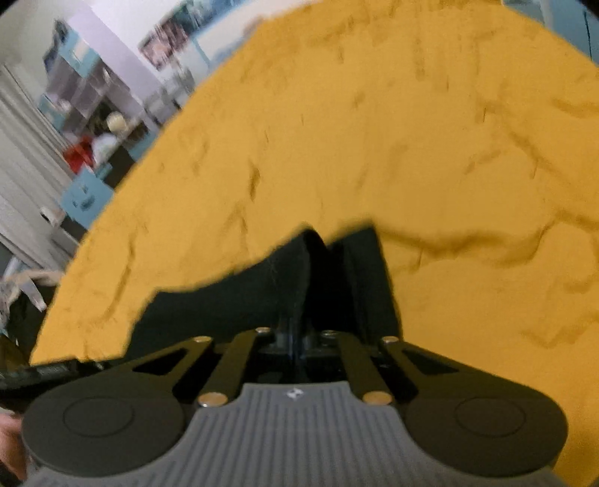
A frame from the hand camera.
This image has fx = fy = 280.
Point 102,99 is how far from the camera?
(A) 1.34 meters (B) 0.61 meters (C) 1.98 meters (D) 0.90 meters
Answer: (C) 1.98 meters
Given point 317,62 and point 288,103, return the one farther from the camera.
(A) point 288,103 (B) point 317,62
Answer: (B) point 317,62
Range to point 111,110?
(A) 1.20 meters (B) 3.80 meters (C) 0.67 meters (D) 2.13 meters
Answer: (D) 2.13 meters
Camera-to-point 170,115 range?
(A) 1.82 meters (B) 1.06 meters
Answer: (A) 1.82 meters
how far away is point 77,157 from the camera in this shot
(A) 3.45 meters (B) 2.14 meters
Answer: (B) 2.14 meters
